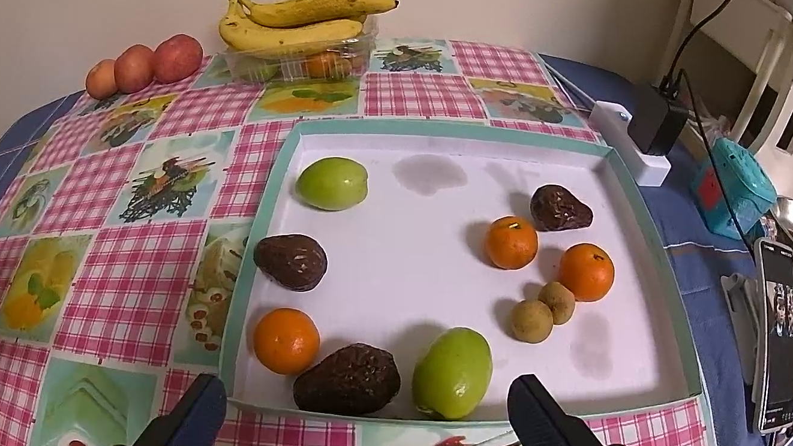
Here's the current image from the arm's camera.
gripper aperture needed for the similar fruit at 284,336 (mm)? I'd estimate 35 millimeters.
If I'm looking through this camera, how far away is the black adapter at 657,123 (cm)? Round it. 25 centimeters or so.
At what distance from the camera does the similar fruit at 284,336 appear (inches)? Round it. Somewhere near 7 inches.
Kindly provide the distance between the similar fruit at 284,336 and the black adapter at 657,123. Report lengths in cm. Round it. It's about 37 centimeters.
